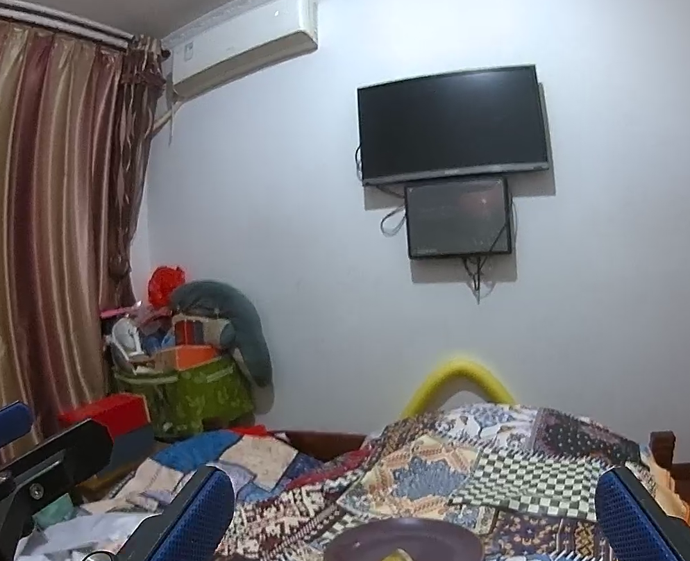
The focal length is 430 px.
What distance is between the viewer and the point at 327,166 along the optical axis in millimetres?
1844

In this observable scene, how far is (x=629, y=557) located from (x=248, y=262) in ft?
6.657

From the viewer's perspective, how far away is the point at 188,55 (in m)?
2.025

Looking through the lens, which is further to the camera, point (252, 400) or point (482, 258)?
point (252, 400)

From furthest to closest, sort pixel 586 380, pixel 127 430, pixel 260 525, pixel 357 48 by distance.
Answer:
pixel 357 48
pixel 586 380
pixel 127 430
pixel 260 525

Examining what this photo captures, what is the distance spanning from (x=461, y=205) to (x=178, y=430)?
1.470 meters

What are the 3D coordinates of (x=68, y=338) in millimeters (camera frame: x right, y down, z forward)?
(-1285, 199, 1669)

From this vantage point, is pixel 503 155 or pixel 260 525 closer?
pixel 260 525

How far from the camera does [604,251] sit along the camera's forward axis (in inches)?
55.07

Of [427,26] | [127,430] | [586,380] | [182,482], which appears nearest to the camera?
[182,482]

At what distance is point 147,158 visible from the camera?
227.0 centimetres

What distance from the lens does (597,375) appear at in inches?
55.95

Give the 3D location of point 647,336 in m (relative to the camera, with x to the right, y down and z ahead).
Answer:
(1.142, 0.175, 1.333)

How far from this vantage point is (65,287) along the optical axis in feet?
5.552

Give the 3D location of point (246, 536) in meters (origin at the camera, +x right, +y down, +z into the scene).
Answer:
(-0.149, 0.340, 0.504)

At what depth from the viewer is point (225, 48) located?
75.39 inches

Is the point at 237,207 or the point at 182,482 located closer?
the point at 182,482

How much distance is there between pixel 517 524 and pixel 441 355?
1204mm

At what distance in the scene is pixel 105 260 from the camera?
201.0cm

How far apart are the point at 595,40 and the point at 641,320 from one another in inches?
46.19

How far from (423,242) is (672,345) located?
3.498ft

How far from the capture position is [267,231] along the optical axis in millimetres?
1976

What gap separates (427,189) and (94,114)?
1.823 metres
